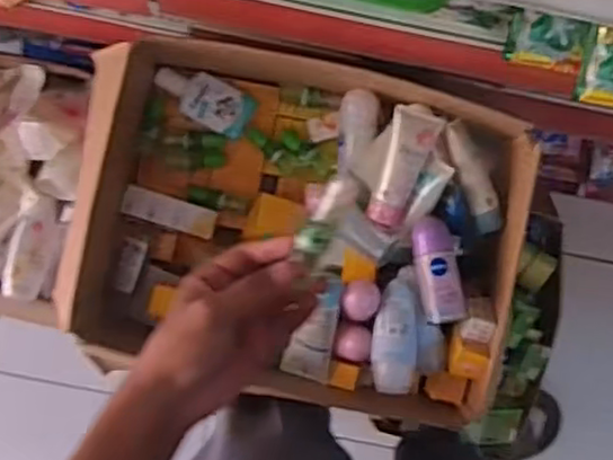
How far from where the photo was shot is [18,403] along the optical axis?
56.05 inches

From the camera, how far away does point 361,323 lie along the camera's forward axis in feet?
2.560

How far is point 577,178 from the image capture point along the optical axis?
47.45 inches

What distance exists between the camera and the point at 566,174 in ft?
3.971

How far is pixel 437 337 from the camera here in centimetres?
78.1

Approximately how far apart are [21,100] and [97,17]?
0.490ft

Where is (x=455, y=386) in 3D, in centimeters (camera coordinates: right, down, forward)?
(15.8, 16.5, 80.4)

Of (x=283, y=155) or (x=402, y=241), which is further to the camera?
(x=283, y=155)

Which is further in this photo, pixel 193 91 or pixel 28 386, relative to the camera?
pixel 28 386

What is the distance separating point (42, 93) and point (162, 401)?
2.174 feet

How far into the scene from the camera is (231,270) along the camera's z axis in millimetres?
507

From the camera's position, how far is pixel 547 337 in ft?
3.707

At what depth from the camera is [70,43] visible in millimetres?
1184

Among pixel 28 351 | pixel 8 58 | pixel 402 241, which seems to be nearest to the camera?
pixel 402 241

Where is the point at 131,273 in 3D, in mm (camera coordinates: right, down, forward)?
(-191, 47, 838)

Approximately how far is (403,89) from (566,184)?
1.817ft

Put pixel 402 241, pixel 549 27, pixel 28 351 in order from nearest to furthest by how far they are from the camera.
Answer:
pixel 549 27 < pixel 402 241 < pixel 28 351

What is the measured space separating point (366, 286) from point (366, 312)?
26 millimetres

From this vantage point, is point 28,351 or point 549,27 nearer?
point 549,27

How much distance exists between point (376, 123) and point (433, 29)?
6.60 inches

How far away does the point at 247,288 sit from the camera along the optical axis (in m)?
0.470

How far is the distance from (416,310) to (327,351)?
100 millimetres

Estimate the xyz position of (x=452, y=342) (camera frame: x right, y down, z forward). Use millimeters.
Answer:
(148, 114, 773)
